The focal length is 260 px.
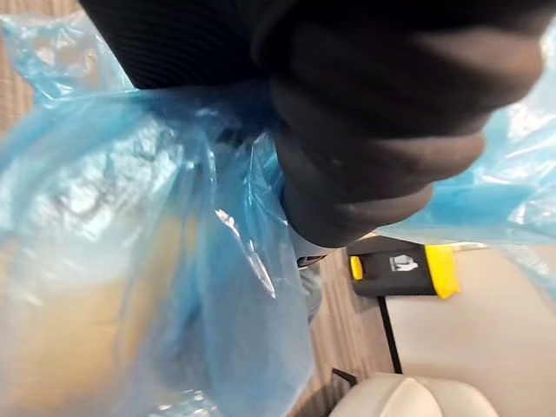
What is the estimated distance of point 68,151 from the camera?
10.9cm

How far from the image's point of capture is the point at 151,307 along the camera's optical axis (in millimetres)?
110

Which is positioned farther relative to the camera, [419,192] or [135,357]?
[135,357]

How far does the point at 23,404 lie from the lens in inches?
4.30

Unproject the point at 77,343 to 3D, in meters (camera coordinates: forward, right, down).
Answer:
(0.109, -0.086, 0.052)

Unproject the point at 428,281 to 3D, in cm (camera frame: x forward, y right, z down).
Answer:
(116.5, 64.0, 28.0)

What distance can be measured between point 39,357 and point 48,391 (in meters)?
0.014

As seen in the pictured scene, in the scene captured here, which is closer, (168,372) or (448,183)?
(448,183)

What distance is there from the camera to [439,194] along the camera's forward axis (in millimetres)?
88

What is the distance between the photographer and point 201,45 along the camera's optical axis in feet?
0.227

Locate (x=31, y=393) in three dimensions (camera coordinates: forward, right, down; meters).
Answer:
(0.108, -0.106, 0.074)

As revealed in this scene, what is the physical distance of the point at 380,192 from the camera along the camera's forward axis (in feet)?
0.214

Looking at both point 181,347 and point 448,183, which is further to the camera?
point 181,347

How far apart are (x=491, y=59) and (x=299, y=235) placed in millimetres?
68

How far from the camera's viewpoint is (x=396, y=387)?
0.887 meters

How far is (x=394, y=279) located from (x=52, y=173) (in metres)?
1.367

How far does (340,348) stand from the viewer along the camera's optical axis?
3.928ft

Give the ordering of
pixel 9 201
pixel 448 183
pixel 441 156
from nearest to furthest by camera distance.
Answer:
pixel 441 156 → pixel 448 183 → pixel 9 201

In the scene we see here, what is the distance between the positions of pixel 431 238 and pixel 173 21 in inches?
4.14

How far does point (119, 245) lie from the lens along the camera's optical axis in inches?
4.24

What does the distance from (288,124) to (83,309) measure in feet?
0.368

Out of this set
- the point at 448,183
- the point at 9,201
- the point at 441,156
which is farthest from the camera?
the point at 9,201

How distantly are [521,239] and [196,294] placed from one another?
0.119 meters
